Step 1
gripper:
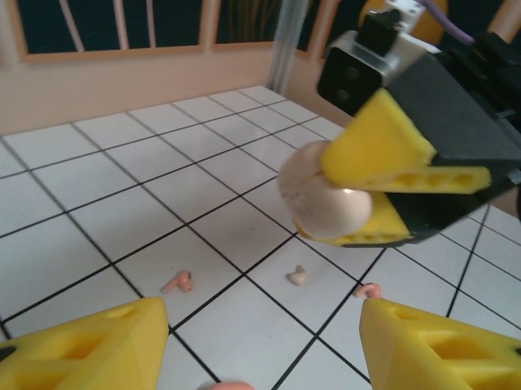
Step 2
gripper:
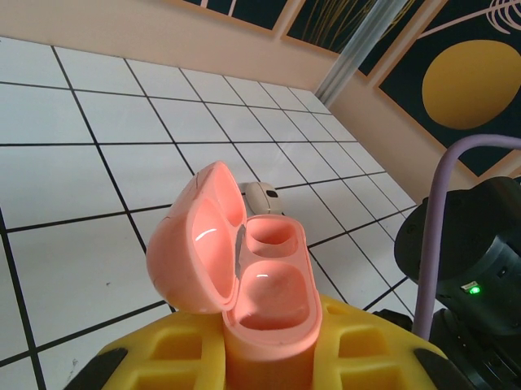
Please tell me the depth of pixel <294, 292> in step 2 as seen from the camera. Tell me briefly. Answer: 3.0 inches, roughly.
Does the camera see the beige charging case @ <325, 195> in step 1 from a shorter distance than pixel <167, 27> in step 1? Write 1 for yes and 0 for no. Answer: 1
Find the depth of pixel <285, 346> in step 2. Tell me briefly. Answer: Depth: 2.5 inches.
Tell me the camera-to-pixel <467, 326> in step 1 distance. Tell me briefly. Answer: That's 2.8 inches.
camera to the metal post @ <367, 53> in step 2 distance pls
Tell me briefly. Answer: Estimated at 31.3 inches.
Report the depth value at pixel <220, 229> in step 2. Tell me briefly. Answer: Close to 3.0 inches.
